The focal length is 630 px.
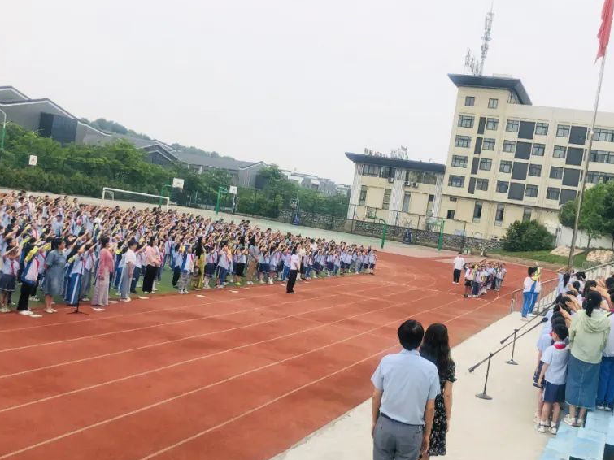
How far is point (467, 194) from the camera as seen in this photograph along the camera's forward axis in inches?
2570

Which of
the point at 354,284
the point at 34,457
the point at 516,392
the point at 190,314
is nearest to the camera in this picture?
the point at 34,457

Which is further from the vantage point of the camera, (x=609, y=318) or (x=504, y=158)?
(x=504, y=158)

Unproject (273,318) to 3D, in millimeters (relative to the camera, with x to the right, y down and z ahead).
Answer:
(-833, 2252, 16119)

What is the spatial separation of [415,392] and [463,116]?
64.2m

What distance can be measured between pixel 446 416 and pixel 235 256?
1714 centimetres

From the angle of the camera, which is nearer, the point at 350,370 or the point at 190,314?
the point at 350,370

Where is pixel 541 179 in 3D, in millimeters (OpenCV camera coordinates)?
(23414, -5085, 62329)

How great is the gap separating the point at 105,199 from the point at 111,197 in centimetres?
45

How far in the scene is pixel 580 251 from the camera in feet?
176

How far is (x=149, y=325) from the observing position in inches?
537

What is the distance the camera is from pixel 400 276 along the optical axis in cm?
3327

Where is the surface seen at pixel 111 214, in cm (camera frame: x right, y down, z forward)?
(-719, -56, 2389)

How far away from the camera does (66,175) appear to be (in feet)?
175

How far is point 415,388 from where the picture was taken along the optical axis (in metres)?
4.78

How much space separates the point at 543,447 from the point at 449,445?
1260 millimetres

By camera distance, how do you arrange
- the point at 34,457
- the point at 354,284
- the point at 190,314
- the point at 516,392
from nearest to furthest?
1. the point at 34,457
2. the point at 516,392
3. the point at 190,314
4. the point at 354,284

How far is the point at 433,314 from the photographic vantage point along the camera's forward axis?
21.0m

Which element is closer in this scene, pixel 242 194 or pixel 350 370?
pixel 350 370

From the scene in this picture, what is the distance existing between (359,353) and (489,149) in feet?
181

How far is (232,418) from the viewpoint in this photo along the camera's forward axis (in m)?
8.55

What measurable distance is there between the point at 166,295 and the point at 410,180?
53.7 meters

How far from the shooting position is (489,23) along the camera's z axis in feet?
238
